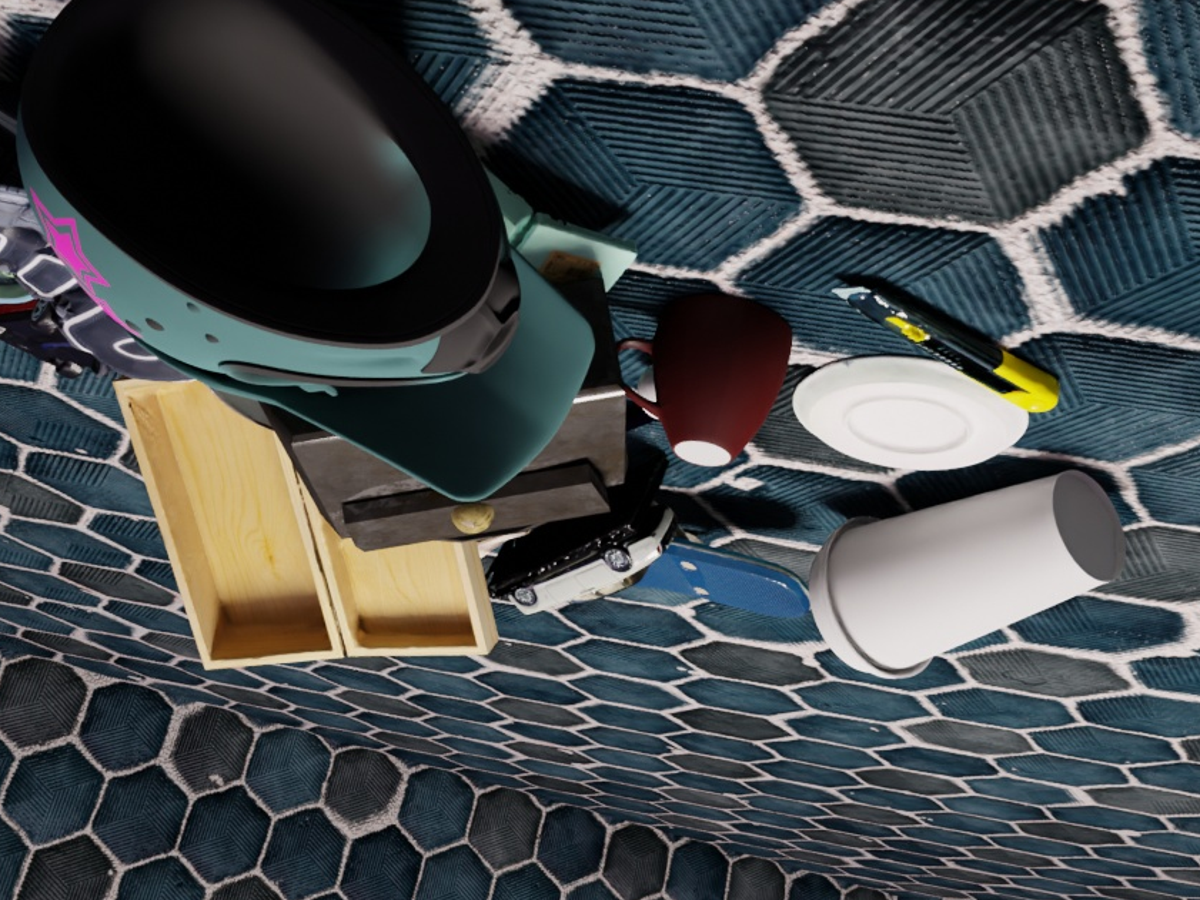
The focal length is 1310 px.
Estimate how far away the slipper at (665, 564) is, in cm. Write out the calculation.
Edge pixels: (513, 592), (808, 596)
Actual size parallel to the image plane ~ 25.8 cm
Apparent size = sqrt((808 - 513)**2 + (596 - 592)**2) = 295 px
Distance = focal length * actual size / apparent size = 1310 * 25.8 / 295 = 114.6 cm
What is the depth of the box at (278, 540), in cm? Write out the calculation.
Edge pixels: (116, 383), (493, 646)
Actual size parallel to the image plane ~ 34.9 cm
Apparent size = sqrt((493 - 116)**2 + (646 - 383)**2) = 460 px
Distance = focal length * actual size / apparent size = 1310 * 34.9 / 460 = 99.4 cm
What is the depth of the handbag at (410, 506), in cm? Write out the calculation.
Edge pixels: (230, 402), (599, 279)
Actual size parallel to the image plane ~ 23.5 cm
Apparent size = sqrt((599 - 230)**2 + (402 - 279)**2) = 389 px
Distance = focal length * actual size / apparent size = 1310 * 23.5 / 389 = 79.1 cm
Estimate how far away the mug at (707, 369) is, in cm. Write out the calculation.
Edge pixels: (706, 292), (706, 467)
Actual size parallel to the image plane ~ 10.9 cm
Apparent size = 467 - 292 = 175 px
Distance = focal length * actual size / apparent size = 1310 * 10.9 / 175 = 81.6 cm
